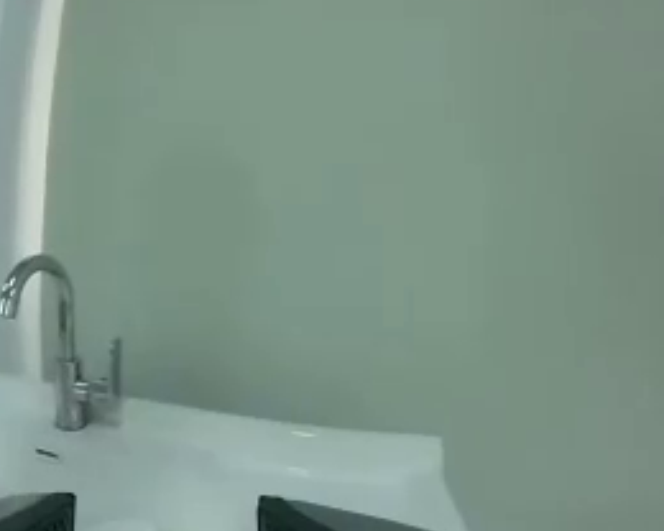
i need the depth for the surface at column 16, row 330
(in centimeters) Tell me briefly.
The camera is 57.9 cm from the surface at column 16, row 330.
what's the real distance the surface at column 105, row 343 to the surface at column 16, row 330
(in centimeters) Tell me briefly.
Straight line: 20.1 cm.
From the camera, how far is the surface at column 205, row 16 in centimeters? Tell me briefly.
Its depth is about 67.0 cm.
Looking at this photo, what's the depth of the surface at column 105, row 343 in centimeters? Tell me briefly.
Roughly 63.8 cm from the viewpoint.
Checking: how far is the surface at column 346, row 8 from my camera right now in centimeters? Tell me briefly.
Close to 67.3 cm.
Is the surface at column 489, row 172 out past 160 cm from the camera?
Nope
